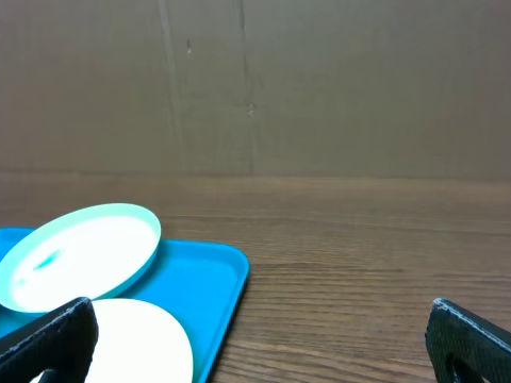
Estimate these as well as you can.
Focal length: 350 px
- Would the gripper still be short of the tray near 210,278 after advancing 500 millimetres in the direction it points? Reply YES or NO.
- NO
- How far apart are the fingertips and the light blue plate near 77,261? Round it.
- 16 inches
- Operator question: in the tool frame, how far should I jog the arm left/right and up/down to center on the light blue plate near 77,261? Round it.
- 9 inches left, 7 inches down
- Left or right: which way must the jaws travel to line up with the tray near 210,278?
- Left
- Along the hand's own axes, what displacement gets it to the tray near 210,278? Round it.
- 2 inches left, 7 inches down, 9 inches forward
